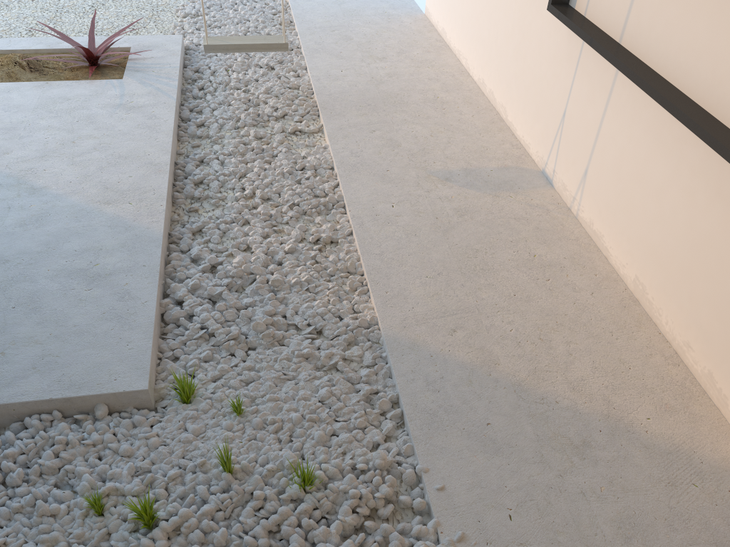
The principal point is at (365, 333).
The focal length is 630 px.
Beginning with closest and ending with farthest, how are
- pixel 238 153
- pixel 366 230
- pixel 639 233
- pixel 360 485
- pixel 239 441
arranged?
pixel 360 485 → pixel 239 441 → pixel 639 233 → pixel 366 230 → pixel 238 153

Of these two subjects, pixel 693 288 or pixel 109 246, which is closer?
pixel 693 288

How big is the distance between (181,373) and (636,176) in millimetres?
1919

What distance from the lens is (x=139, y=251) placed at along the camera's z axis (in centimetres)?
260

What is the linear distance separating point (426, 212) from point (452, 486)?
1.51m

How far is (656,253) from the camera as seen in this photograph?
7.98ft

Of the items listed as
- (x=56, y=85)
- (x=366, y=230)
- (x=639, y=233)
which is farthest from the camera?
(x=56, y=85)

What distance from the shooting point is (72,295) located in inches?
93.7

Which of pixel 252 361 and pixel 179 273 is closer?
pixel 252 361

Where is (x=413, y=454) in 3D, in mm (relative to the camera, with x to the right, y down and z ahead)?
(157, 391, 2020)

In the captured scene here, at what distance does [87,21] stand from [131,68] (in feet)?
4.50

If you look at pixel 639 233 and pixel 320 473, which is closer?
pixel 320 473

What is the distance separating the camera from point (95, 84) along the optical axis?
378 cm

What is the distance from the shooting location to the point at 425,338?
93.3 inches

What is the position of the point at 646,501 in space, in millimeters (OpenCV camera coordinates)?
(845, 508, 1891)

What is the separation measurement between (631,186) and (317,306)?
4.47ft

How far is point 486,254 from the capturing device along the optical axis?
109 inches

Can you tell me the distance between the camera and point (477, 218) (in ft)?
9.79

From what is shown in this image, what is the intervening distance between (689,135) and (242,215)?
1.89 metres

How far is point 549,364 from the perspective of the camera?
2297mm

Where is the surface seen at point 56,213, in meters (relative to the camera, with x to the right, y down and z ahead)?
(-1.36, -0.53, 2.78)

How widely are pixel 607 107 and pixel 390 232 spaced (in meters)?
1.06

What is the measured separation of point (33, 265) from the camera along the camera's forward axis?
2.50 m
